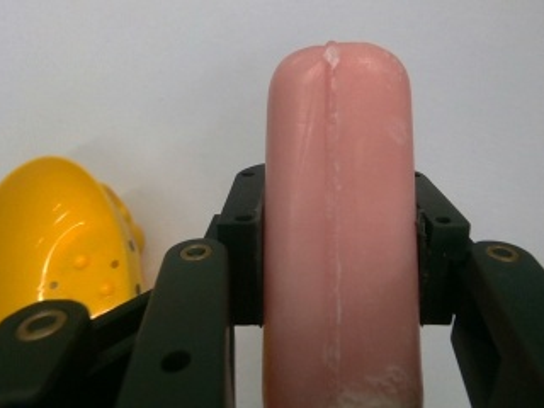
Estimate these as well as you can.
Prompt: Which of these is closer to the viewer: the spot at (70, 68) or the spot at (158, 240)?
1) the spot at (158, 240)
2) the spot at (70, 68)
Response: 1

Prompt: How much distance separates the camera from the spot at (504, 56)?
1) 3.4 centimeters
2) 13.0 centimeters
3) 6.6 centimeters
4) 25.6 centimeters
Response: 4

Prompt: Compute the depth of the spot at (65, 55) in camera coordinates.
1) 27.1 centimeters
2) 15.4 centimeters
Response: 1

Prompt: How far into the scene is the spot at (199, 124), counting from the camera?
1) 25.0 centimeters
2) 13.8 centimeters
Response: 1

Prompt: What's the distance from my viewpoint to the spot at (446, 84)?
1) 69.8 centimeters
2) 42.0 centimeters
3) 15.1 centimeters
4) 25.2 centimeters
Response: 4

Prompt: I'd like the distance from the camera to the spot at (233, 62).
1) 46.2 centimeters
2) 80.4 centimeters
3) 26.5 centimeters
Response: 3

